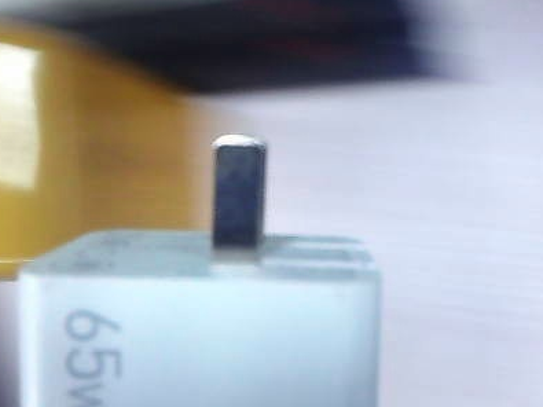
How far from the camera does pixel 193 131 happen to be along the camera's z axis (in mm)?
284

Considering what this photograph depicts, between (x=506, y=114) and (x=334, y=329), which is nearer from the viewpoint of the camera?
(x=334, y=329)

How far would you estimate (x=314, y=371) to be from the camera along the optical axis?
0.081 meters

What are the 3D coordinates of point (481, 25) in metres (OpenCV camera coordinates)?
(0.095, -0.080, 0.280)

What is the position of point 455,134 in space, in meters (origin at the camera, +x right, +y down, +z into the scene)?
(0.084, -0.032, 0.284)

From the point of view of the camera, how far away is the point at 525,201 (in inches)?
10.70

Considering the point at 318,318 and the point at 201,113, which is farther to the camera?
the point at 201,113

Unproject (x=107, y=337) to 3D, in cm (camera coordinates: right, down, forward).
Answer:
(-2.0, 1.6, 7.7)

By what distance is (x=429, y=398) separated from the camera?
0.937ft

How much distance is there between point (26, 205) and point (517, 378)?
0.690 feet

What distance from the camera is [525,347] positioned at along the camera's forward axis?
0.270 m

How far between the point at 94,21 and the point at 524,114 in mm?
203

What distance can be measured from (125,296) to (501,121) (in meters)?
0.238

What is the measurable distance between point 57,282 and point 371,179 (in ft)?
0.772

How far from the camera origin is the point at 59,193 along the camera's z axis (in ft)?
0.661

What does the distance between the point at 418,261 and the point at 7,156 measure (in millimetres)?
180

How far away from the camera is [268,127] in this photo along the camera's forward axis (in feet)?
1.049

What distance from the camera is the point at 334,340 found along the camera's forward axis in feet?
0.264

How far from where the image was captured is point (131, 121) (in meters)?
0.232

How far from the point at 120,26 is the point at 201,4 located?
0.048 metres

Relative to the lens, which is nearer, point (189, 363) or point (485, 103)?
point (189, 363)
